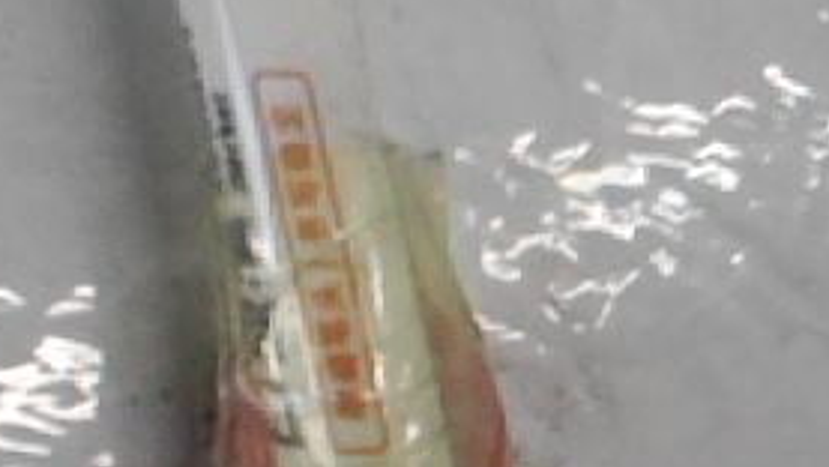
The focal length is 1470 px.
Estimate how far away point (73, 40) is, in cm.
13.9
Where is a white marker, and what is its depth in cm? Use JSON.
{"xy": [333, 255], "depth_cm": 12.4}
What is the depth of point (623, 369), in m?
0.17
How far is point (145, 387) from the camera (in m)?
0.14
